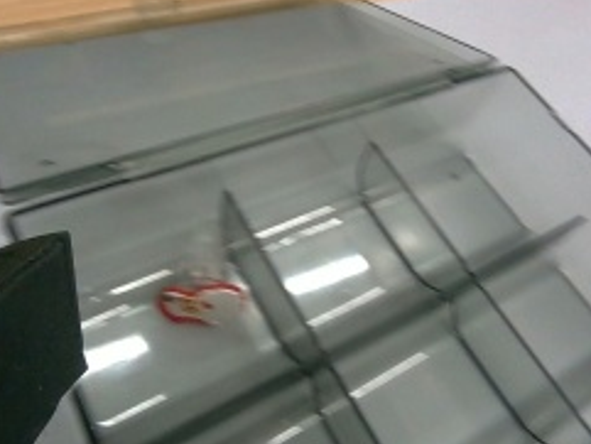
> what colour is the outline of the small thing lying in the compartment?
Its outline is red.
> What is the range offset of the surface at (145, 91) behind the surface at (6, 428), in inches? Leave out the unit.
5.7
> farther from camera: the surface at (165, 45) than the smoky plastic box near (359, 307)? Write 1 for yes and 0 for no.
1
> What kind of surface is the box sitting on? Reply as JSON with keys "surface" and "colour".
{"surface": "smooth, plain surface", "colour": "white or pale grey"}
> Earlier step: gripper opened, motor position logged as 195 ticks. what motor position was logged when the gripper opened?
195 ticks
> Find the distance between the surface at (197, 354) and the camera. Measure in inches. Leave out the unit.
6.3
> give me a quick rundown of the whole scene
An open, see-through plastic organiser with dividers fills most of the view, with its lid folded back. One compartment on the left holds a small item with a red curved outline, and the other visible compartments look empty. A dark gripper finger pokes in at the left edge, and there's a strip of light wood along the top.
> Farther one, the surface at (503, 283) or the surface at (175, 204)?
surface at (503, 283)
